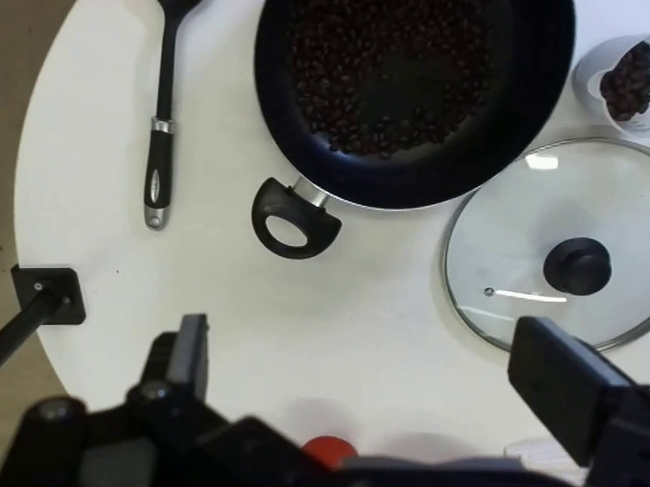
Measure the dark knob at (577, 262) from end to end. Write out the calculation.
Physical size ≈ 5.6 cm
Opposite edges: (577, 238), (577, 294)
Size in the image = 294 - 238 = 56 px
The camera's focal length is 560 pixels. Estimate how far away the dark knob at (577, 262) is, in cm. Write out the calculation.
Depth = focal length × physical size / size in the image = 560 × 5.6 / 56 = 56.0 cm
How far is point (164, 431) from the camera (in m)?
0.10
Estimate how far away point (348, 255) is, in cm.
63.3
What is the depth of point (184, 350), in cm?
13.4
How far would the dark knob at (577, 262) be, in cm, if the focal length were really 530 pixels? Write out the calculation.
Depth = focal length × physical size / size in the image = 530 × 5.6 / 56 = 53.0 cm
